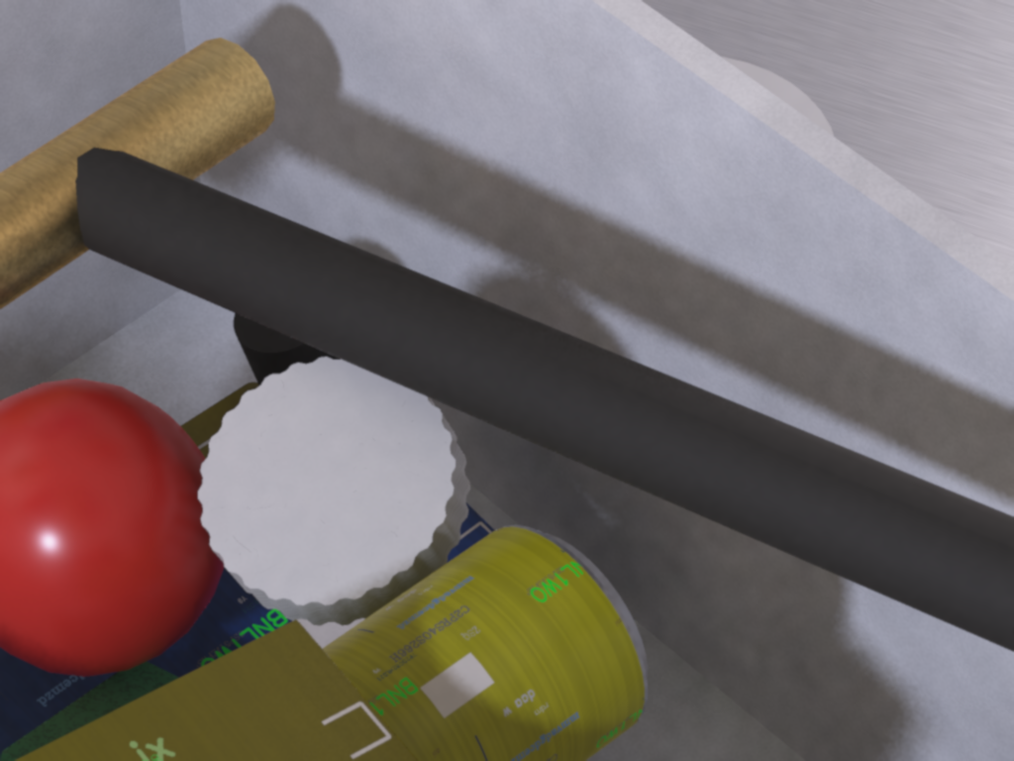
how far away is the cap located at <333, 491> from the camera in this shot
829 millimeters

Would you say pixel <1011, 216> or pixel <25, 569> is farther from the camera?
pixel <1011, 216>

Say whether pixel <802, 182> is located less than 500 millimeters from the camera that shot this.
no

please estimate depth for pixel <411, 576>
821 millimeters

